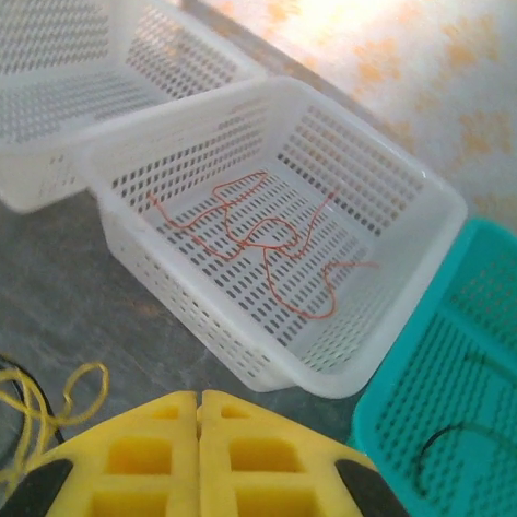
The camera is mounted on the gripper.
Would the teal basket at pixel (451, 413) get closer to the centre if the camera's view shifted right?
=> Yes.
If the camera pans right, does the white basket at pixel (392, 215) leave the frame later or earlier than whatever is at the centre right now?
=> Later.
